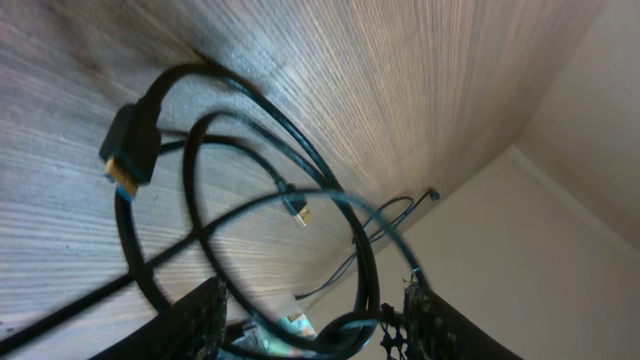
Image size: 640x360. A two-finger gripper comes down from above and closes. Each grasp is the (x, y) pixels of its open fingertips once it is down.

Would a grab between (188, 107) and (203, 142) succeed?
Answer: Yes

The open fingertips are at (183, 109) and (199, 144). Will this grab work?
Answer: Yes

